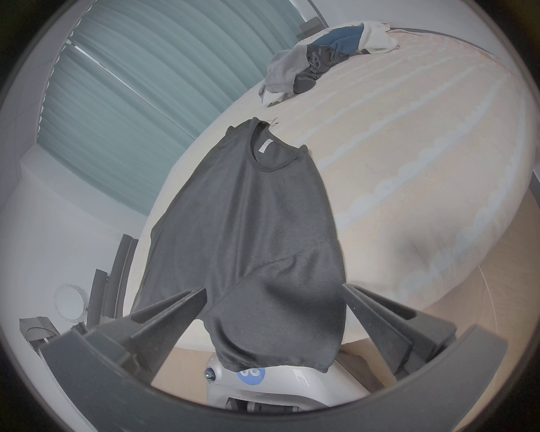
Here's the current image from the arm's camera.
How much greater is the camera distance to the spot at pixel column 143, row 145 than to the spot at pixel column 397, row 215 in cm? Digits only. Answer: 115.3
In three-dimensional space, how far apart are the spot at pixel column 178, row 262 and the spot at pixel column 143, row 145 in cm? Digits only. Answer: 185.8
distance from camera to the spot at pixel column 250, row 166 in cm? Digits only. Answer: 25.0
